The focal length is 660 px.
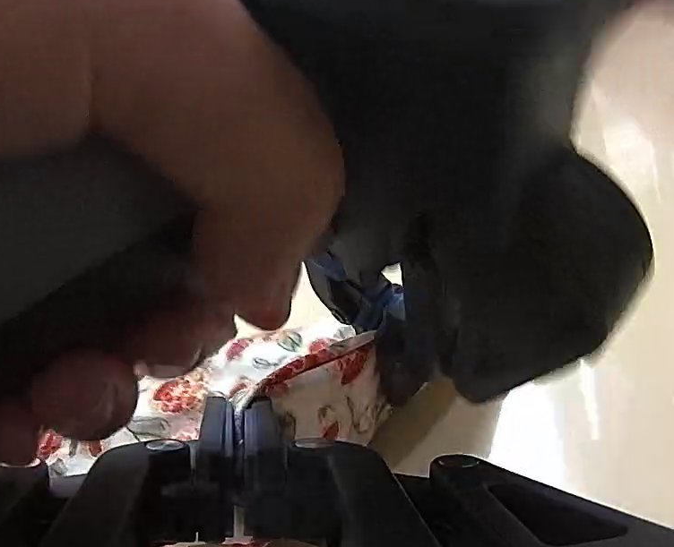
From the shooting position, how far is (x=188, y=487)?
0.299 feet

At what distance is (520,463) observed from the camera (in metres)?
0.213

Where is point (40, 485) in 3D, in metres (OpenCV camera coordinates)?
(-0.038, 0.029, 0.079)

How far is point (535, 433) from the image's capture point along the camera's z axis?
222 mm

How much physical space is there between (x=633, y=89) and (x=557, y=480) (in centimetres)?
32.4

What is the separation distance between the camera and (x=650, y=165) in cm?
33.5

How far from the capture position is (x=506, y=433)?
22.7cm

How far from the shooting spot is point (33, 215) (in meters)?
0.058

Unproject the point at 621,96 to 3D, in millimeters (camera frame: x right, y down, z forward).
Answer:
(201, -119, 422)

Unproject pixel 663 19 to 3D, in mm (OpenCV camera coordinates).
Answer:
(303, -222, 520)

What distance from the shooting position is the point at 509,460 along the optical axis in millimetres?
216

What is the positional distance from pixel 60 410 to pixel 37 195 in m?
0.032

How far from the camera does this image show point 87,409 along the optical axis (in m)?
0.079

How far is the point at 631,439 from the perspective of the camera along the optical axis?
20.1cm
